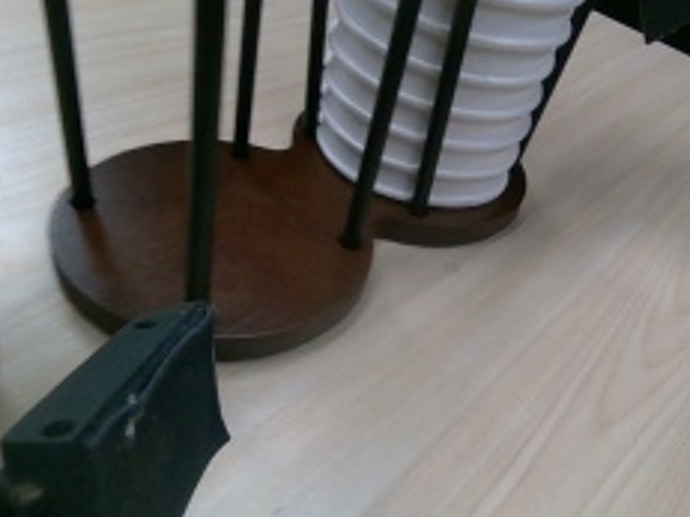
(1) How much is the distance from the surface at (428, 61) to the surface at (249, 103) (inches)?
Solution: Roughly 2.8in.
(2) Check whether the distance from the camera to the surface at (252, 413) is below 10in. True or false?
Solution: True.
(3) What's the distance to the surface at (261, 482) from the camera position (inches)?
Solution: Roughly 6.8in.
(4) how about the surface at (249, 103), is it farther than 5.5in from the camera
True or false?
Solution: True.
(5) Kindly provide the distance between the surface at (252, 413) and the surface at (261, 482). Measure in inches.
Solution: Roughly 0.9in.
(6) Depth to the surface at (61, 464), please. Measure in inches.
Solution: Roughly 2.7in.
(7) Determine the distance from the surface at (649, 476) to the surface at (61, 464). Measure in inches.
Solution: Roughly 7.3in.
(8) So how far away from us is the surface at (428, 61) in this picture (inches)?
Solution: Roughly 8.7in.
